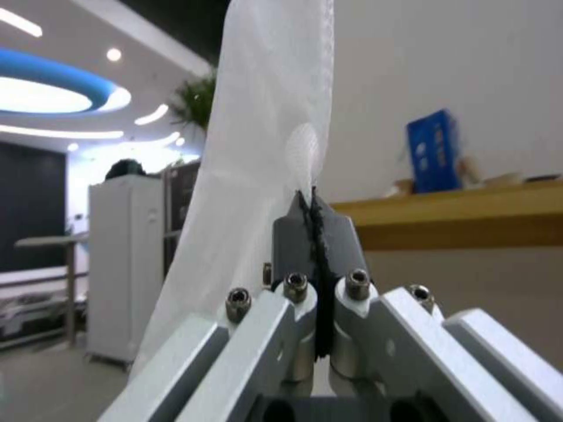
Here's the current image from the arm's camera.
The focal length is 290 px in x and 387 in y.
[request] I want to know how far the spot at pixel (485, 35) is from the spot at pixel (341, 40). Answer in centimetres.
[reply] about 85 centimeters
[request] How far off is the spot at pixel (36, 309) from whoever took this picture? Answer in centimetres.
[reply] about 282 centimeters
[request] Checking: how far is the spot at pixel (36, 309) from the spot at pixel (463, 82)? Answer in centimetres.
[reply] about 390 centimeters
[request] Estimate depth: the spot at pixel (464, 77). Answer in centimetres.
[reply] about 167 centimeters
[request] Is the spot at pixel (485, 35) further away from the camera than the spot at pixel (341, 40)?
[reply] no
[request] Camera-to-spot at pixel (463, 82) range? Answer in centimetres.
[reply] about 167 centimeters
